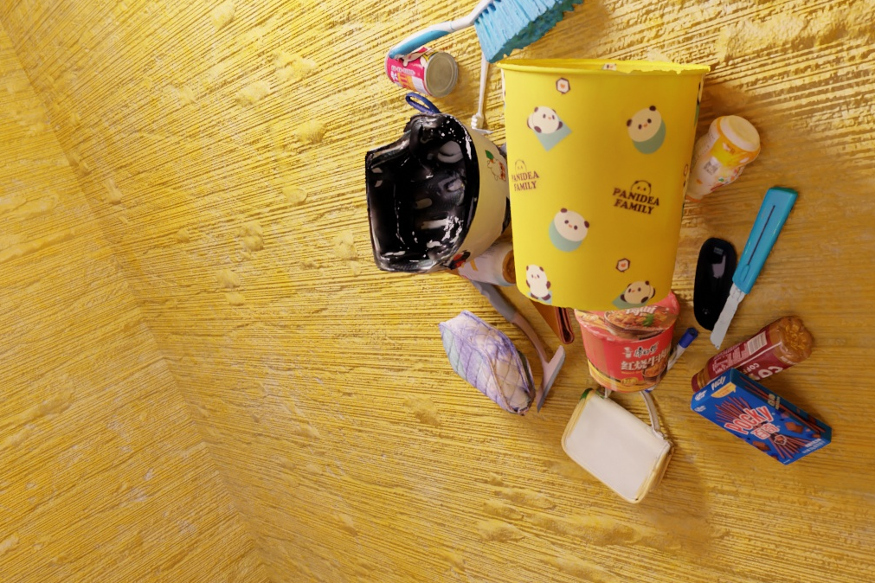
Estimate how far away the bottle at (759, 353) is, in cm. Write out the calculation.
Edges: (692, 390), (810, 331)
Physical span ≈ 16.5 cm
Apparent span = sqrt((810 - 692)^2 + (390 - 331)^2) = 132 px
Focal length ≈ 790 px
Distance from the camera = focal length * physical span / apparent span = 790 * 16.5 / 132 = 98.8 cm
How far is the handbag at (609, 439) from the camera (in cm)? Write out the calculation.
Edges: (577, 404), (664, 469)
Physical span ≈ 16.6 cm
Apparent span = sqrt((664 - 577)^2 + (469 - 404)^2) = 109 px
Distance from the camera = focal length * physical span / apparent span = 790 * 16.6 / 109 = 120.3 cm
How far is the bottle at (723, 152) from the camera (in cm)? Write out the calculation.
Edges: (752, 124), (686, 195)
Physical span ≈ 11.1 cm
Apparent span = sqrt((752 - 686)^2 + (195 - 124)^2) = 97 px
Distance from the camera = focal length * physical span / apparent span = 790 * 11.1 / 97 = 90.4 cm
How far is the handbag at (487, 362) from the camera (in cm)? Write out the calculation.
Edges: (439, 324), (535, 396)
Physical span ≈ 19.9 cm
Apparent span = sqrt((535 - 439)^2 + (396 - 324)^2) = 120 px
Distance from the camera = focal length * physical span / apparent span = 790 * 19.9 / 120 = 131.0 cm
